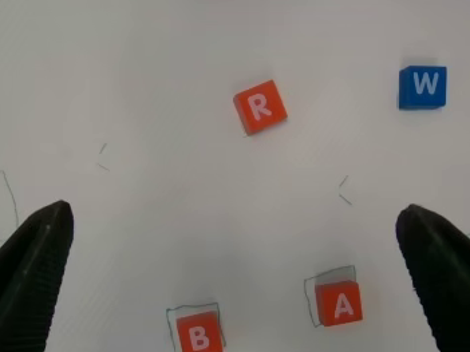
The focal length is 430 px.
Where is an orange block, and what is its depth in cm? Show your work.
Location: (338, 295)
Edge pixels: (317, 306), (359, 300)
Span in pixels = sqrt((359 - 317)^2 + (306 - 300)^2) = 42 px
True span: about 3.3 cm
Depth = focal length * true span / span in pixels = 430 * 3.3 / 42 = 33.8 cm
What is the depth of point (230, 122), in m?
0.33
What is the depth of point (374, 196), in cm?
33.9
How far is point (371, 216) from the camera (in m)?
0.34
